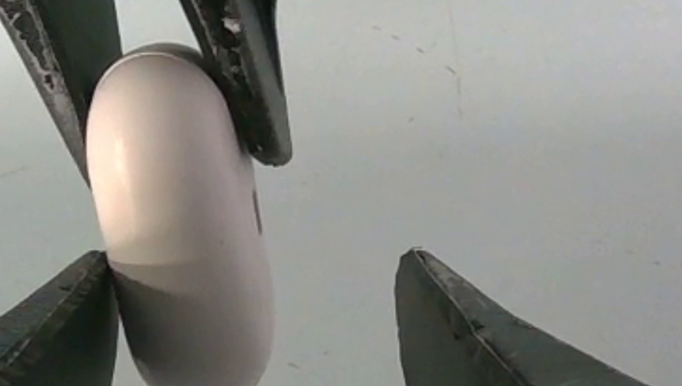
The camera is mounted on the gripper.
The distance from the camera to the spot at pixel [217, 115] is 0.133 meters.
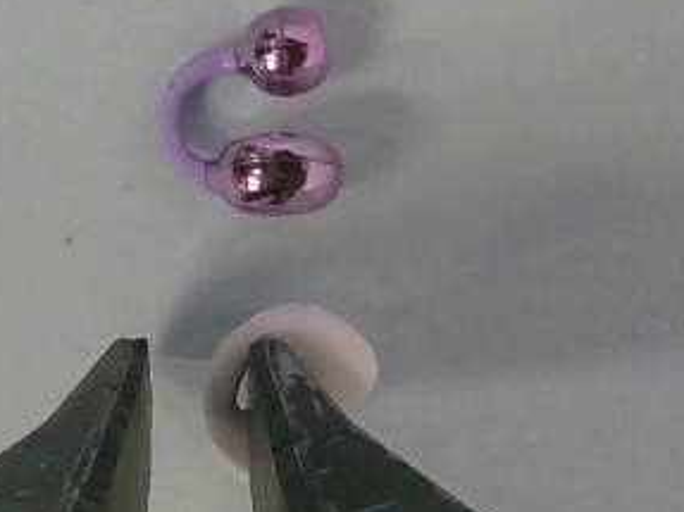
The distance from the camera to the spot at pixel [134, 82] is 0.146 meters.
